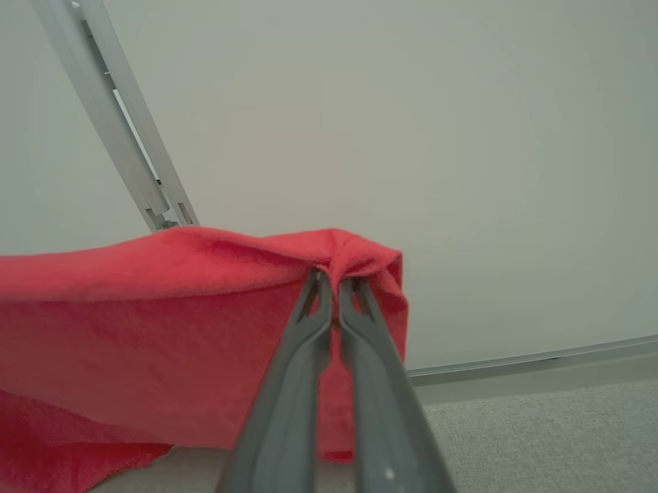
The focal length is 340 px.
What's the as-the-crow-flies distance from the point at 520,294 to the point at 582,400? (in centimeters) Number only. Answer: 28.3
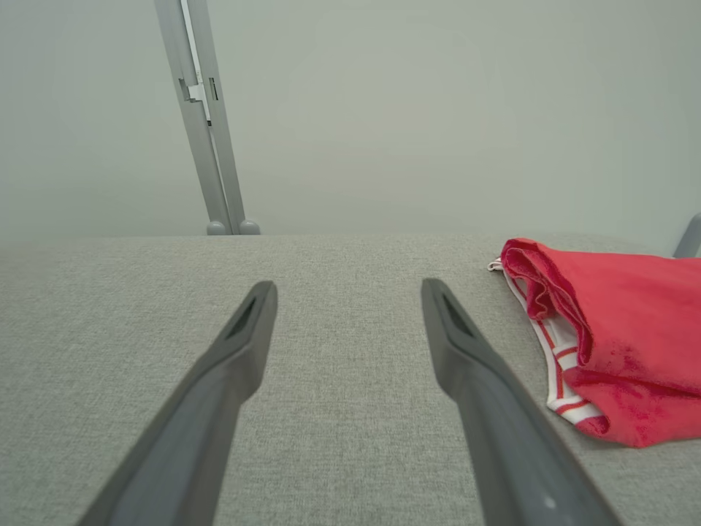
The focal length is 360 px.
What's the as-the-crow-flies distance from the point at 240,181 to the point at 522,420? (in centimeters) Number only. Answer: 69.4
